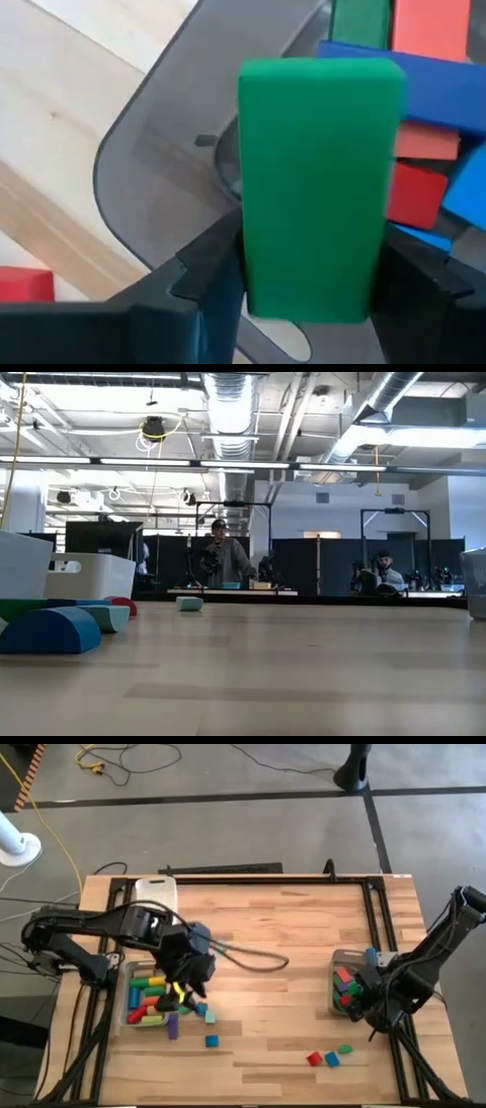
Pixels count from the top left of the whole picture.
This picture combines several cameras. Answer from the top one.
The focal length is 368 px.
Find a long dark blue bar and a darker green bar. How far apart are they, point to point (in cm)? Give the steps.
Long dark blue bar: at (431, 91), depth ≈ 14.0 cm
Darker green bar: at (363, 8), depth ≈ 15.5 cm
Offset in the image plane ≈ 4.4 cm
Depth offset = 15.5 − 14.0 = 1.5 cm
Total distance = √(offset in the image plane² + depth offset²) = √(4.4² + 1.5²) = 4.6 cm
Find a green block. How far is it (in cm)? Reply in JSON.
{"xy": [320, 184], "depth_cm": 8.0}
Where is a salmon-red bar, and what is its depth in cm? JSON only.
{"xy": [433, 8], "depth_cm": 14.8}
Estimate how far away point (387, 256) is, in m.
0.084
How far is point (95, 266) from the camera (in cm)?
21.5
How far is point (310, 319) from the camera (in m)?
0.096
